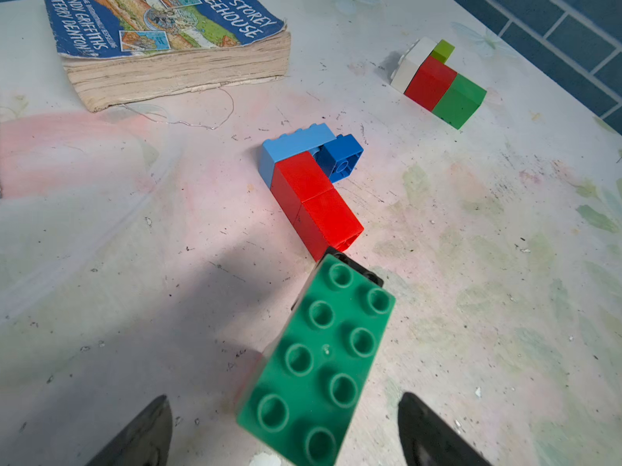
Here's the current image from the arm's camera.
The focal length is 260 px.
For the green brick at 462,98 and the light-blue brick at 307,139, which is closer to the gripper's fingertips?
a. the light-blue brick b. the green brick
a. the light-blue brick
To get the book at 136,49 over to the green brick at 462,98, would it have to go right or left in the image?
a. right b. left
a. right
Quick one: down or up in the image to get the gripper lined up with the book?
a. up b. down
a. up
